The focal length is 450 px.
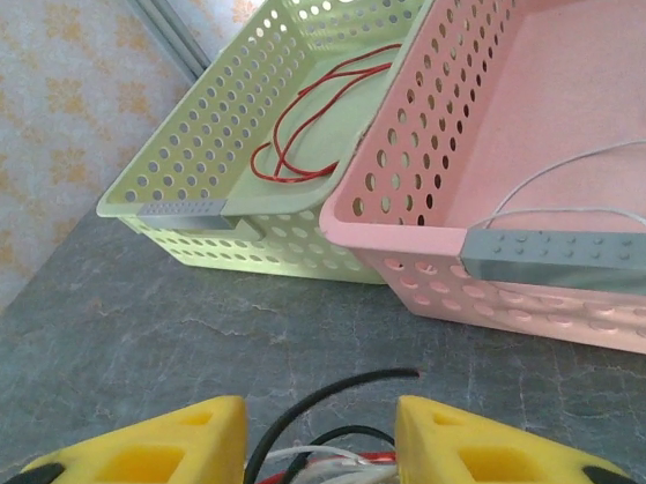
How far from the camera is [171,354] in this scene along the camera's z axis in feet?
1.02

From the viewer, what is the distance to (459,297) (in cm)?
19.0

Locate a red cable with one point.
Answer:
[305, 125]

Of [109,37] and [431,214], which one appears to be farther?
[109,37]

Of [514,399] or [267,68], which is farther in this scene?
[267,68]

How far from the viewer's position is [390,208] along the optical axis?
217mm

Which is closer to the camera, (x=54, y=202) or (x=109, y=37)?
(x=54, y=202)

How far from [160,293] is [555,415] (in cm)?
29.2

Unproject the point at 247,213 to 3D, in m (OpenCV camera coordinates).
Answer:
(-0.035, -0.014, 0.213)

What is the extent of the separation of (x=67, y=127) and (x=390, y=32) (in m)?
0.45

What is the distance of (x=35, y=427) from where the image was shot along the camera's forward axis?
0.33 meters

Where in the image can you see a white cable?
(594, 153)

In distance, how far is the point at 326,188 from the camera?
191 mm

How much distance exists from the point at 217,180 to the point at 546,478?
0.36 meters

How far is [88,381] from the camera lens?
337mm

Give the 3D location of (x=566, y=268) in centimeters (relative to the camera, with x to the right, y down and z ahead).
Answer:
(6.5, 0.7, 12.1)

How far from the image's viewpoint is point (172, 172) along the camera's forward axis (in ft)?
1.17

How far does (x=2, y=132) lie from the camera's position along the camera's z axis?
1.810ft

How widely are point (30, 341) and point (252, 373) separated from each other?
286mm
